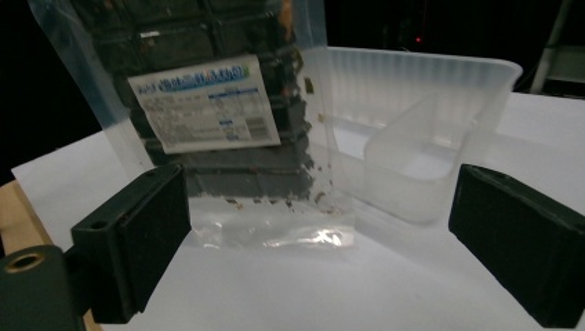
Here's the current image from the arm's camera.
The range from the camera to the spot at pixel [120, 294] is 6.3 cm.
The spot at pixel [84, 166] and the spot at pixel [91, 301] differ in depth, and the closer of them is the spot at pixel [91, 301].
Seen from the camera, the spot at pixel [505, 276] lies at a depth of 7.8 cm.
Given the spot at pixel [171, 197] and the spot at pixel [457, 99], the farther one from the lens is the spot at pixel [457, 99].
